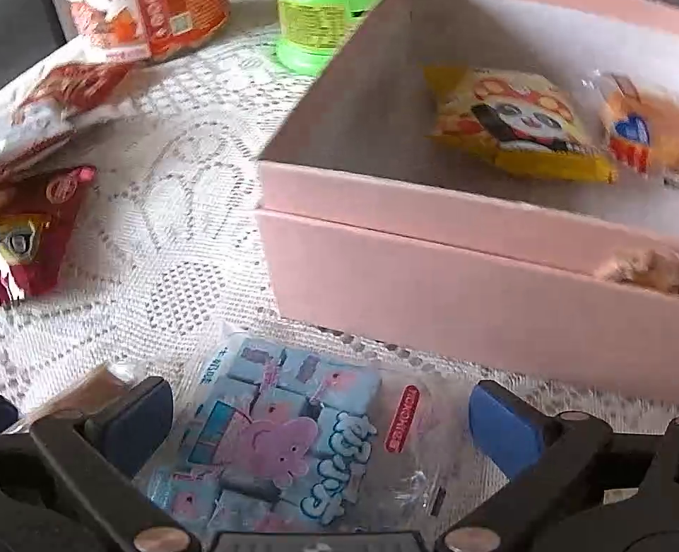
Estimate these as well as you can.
est. distance pixel (266, 456) to pixel (500, 120) (centimeters) = 15.6
est. distance pixel (42, 237) to pixel (504, 355) (centimeters) = 18.9
est. distance pixel (376, 389) to pixel (111, 434) (centimeters) = 8.6
pixel (376, 389) or pixel (42, 237) in front = pixel (376, 389)
